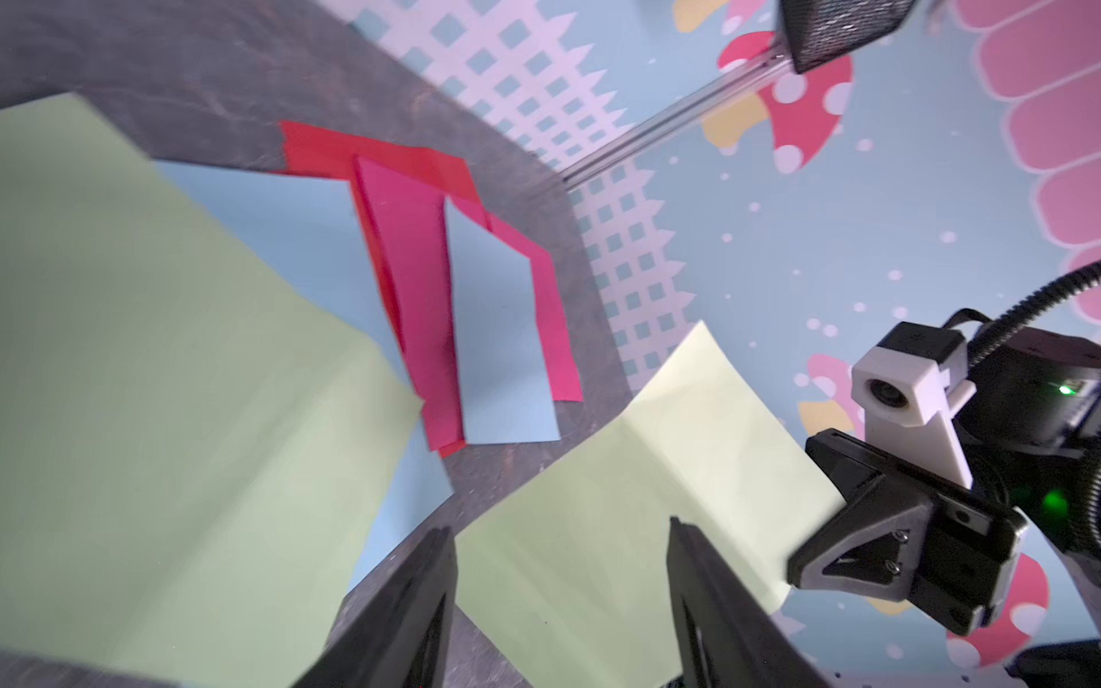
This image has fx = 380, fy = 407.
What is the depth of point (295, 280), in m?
0.21
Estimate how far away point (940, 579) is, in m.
0.22
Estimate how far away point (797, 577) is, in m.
0.21
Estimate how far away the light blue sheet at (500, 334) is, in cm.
38.0
